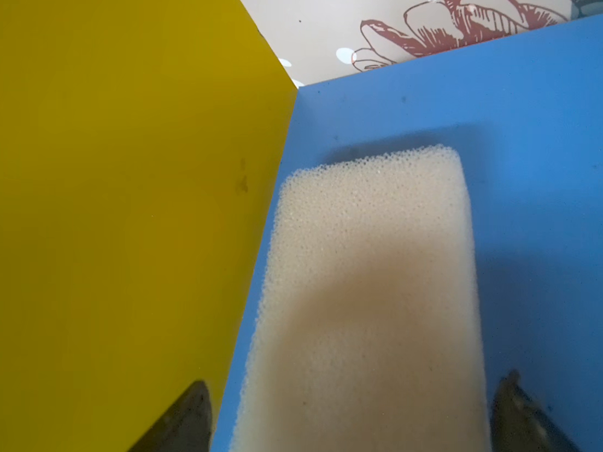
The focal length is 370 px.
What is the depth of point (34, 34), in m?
0.095
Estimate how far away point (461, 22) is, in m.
0.309
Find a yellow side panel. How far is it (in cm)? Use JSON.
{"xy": [26, 149], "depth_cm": 9.2}
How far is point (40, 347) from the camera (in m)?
0.091
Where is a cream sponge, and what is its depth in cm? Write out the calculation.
Position in the image: (375, 289)
Opposite edges: (255, 332), (480, 332)
Span in pixels = 480 − 255 = 225 px
True span ≈ 7.0 cm
Distance = focal length × true span / span in pixels = 370 × 7.0 / 225 = 11.5 cm
